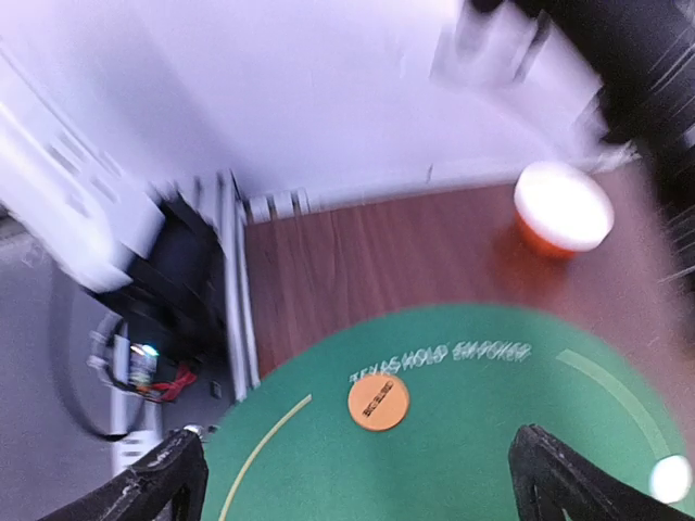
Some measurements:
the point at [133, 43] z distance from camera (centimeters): 28.6
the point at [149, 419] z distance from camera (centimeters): 26.7
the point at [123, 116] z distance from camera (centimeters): 34.6
